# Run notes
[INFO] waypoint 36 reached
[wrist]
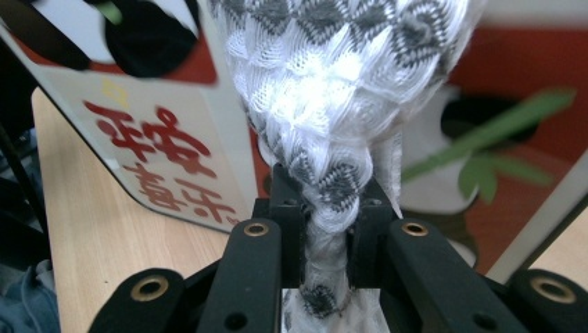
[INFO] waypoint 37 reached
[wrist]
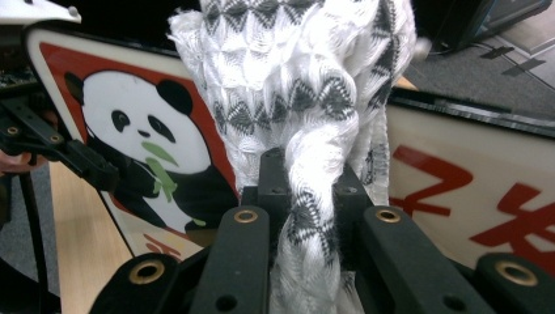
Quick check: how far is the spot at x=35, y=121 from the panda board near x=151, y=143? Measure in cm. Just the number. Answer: 10.3
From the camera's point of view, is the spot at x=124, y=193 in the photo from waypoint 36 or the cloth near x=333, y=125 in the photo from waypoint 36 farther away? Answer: spot at x=124, y=193 in the photo from waypoint 36
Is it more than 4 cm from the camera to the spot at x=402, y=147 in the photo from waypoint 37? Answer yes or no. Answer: Yes
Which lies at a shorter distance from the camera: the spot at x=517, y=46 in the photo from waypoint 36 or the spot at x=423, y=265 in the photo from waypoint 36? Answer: spot at x=423, y=265 in the photo from waypoint 36
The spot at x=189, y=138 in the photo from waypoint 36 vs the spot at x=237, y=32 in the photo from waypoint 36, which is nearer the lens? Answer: spot at x=237, y=32 in the photo from waypoint 36
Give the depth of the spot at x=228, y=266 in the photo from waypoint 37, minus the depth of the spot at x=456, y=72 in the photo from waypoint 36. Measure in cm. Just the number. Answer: -4.7
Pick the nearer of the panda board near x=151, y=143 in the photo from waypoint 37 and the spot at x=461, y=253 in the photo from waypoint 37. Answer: spot at x=461, y=253 in the photo from waypoint 37
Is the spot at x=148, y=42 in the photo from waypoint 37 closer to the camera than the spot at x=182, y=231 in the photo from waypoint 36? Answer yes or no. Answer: Yes
